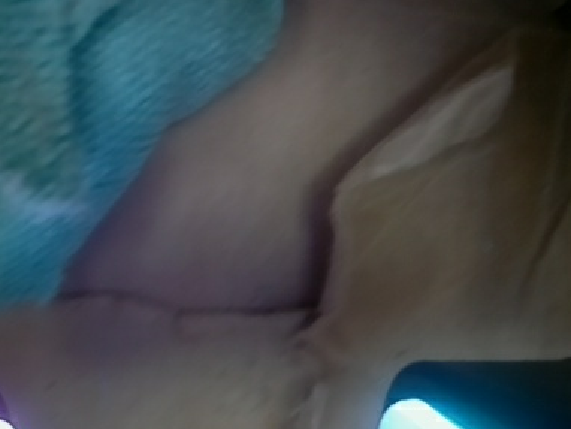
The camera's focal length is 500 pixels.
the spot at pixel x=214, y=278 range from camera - 3.8 inches
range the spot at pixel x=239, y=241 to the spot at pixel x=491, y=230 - 2.0 inches
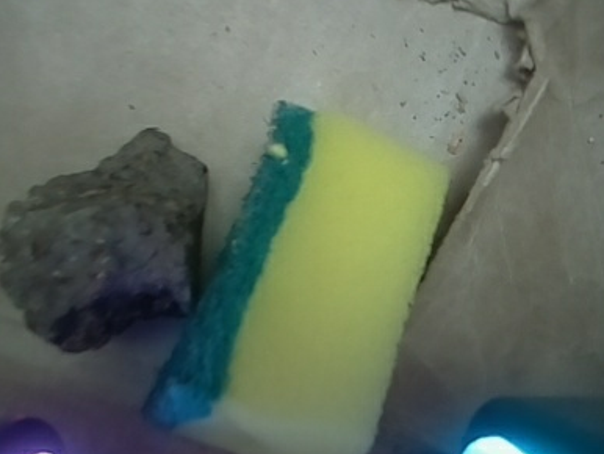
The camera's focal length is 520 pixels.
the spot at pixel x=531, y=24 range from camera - 3.7 inches
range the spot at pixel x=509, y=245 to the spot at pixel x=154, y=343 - 2.7 inches
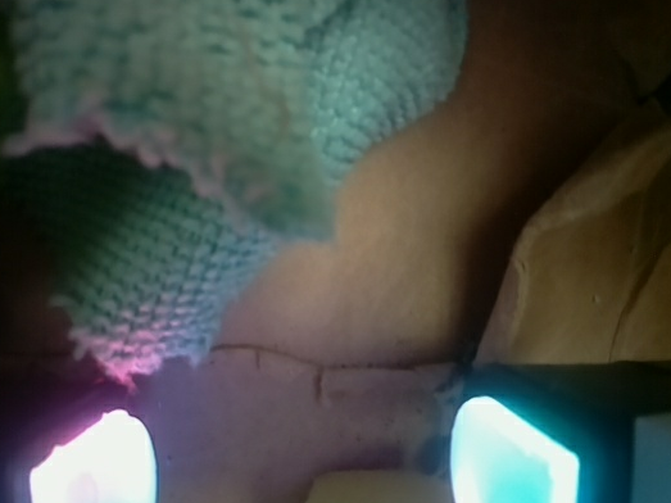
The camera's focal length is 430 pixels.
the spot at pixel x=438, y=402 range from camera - 3.4 inches
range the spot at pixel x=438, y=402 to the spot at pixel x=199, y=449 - 1.8 inches
